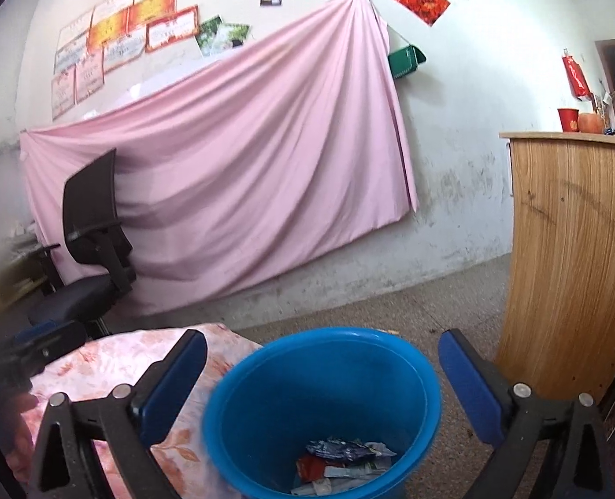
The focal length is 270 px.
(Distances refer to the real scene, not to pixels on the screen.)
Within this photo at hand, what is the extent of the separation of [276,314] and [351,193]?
2.134 ft

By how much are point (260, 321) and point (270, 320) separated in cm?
5.2

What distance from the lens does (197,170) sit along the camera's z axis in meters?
0.981

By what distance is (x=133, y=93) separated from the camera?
34.66 inches

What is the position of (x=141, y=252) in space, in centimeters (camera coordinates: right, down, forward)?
(-71.9, 1.0, 101.5)

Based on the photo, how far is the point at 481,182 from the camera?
3.898 ft

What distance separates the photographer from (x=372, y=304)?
122.8cm

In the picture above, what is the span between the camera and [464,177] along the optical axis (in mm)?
1172

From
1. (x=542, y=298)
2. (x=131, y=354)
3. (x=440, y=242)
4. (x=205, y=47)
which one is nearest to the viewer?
(x=131, y=354)

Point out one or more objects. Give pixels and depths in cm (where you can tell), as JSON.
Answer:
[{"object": "blue plastic bin", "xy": [324, 416], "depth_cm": 39.2}, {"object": "wooden counter", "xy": [584, 262]}, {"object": "red cup", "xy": [568, 119]}]

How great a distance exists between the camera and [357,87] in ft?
3.108

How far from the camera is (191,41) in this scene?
0.854 metres

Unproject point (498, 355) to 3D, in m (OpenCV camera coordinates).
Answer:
(0.558, 0.310, 0.600)

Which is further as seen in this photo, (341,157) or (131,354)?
(341,157)

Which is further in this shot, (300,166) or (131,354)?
(300,166)

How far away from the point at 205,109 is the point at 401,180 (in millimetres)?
859

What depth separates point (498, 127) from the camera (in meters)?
1.113

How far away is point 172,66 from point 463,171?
1471mm
